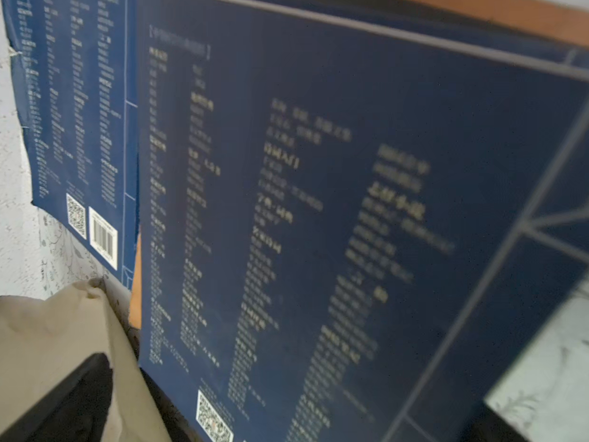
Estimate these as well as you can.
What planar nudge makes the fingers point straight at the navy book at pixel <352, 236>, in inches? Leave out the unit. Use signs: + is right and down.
(0.8, -1.8)
